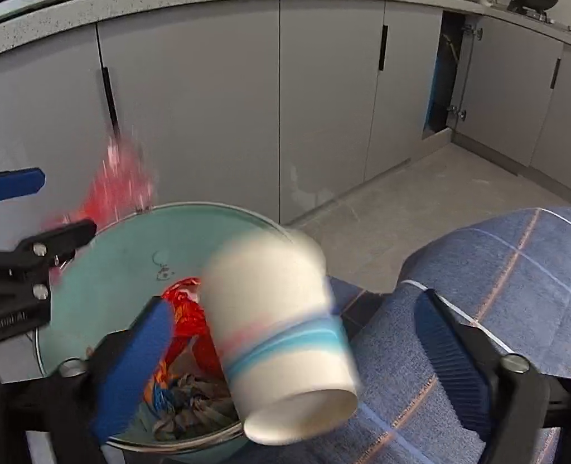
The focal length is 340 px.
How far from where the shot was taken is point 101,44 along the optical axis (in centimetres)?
46.1

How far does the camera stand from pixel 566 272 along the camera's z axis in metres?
0.221

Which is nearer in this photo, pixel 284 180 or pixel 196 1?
pixel 196 1

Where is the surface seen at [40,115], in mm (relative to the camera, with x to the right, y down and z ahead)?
(-422, -190, 457)

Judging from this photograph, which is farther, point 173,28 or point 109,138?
point 109,138

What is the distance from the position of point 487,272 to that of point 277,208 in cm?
82.3

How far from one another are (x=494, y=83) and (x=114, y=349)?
5.961ft

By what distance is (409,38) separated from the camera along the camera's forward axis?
0.977m

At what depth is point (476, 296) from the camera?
0.209 meters

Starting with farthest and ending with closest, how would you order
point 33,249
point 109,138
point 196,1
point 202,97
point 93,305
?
point 202,97 > point 109,138 > point 196,1 > point 93,305 > point 33,249

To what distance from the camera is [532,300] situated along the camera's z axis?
0.204m

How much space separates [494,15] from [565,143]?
69.4 cm

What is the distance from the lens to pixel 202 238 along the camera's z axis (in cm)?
33.3

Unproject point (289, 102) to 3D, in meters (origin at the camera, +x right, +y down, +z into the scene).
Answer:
(0.009, -0.321, 0.818)

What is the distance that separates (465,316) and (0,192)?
1.006 ft

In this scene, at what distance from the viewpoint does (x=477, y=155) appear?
1.618 meters

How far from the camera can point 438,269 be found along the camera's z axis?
0.765 ft

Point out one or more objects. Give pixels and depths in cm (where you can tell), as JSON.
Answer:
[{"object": "red wrapper", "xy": [122, 179]}, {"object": "bin", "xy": [111, 280], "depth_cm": 30.2}]
